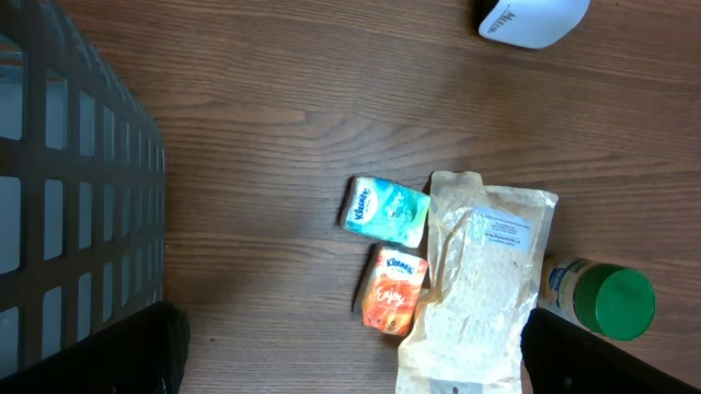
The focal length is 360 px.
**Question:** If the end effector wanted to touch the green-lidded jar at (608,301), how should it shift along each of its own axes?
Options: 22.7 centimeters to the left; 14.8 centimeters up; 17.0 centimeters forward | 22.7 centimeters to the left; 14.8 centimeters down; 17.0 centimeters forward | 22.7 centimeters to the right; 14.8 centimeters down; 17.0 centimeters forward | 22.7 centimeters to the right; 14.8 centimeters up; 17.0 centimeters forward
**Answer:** 22.7 centimeters to the right; 14.8 centimeters down; 17.0 centimeters forward

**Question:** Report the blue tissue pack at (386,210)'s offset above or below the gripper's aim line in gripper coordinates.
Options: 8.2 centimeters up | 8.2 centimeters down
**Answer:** 8.2 centimeters down

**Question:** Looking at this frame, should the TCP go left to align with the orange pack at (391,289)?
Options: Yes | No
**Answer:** No

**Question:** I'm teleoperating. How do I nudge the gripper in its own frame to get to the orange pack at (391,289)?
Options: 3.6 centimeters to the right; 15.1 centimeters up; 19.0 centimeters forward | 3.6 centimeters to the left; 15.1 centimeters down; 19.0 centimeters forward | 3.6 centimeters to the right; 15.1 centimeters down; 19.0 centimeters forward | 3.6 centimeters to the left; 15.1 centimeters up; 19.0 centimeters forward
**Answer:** 3.6 centimeters to the right; 15.1 centimeters down; 19.0 centimeters forward

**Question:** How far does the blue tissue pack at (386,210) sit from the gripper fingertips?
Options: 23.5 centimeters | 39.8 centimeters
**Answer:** 23.5 centimeters

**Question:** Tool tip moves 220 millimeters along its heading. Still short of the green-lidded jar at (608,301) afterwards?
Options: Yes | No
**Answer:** No

